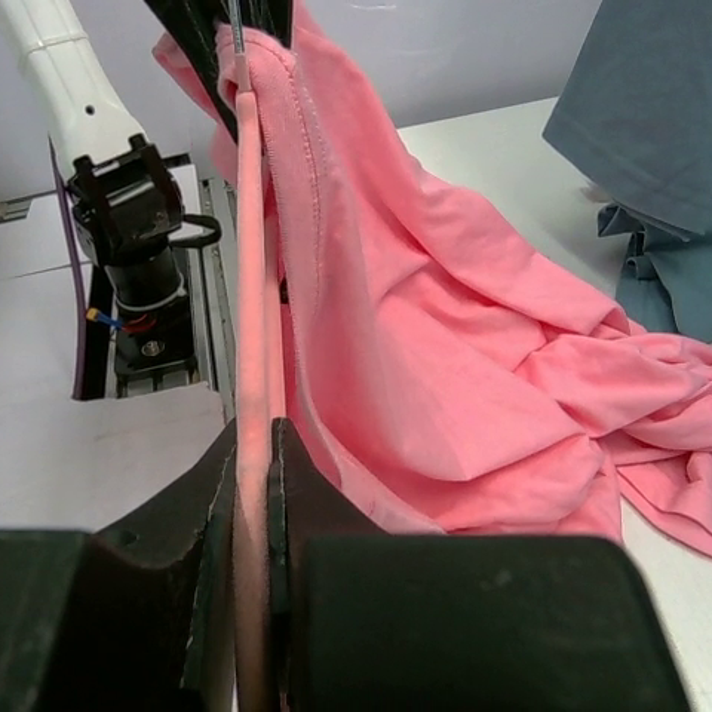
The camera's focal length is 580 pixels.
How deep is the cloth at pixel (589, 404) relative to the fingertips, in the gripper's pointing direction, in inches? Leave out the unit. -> 4.5
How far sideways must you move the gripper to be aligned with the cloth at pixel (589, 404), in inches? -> 7.2 to the right
